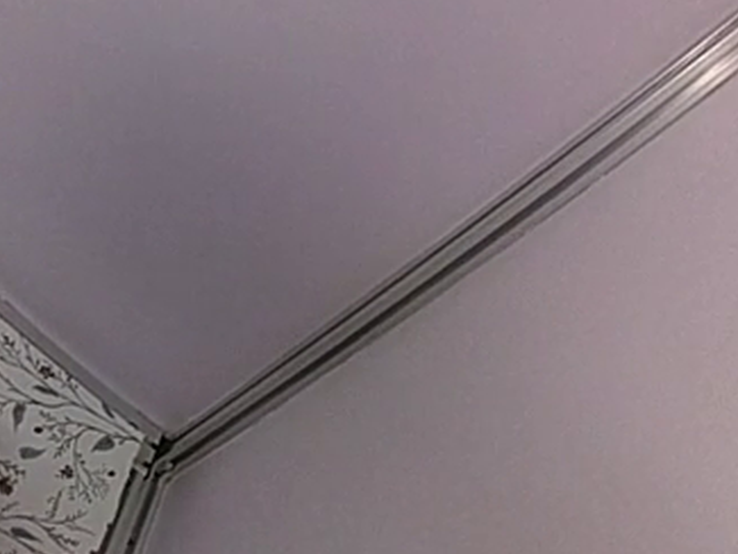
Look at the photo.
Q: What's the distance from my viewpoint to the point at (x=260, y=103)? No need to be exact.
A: Roughly 63 cm
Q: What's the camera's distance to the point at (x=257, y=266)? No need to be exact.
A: Roughly 71 cm
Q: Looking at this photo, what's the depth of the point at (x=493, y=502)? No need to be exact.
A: Roughly 44 cm
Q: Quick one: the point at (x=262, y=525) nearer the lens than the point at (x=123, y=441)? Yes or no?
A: Yes
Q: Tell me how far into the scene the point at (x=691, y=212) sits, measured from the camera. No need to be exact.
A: Roughly 49 cm
